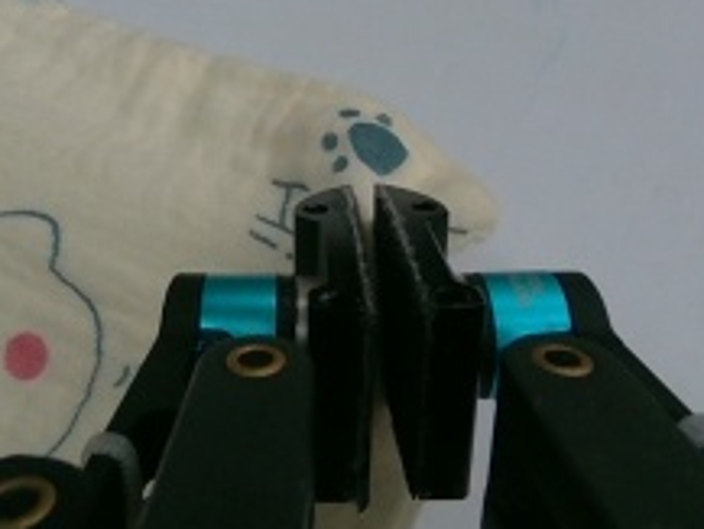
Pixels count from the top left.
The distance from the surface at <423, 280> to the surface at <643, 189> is 11cm.
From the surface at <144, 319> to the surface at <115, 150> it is 4cm.
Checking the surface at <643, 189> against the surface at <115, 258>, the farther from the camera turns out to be the surface at <643, 189>.
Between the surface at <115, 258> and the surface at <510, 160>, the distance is 10cm.
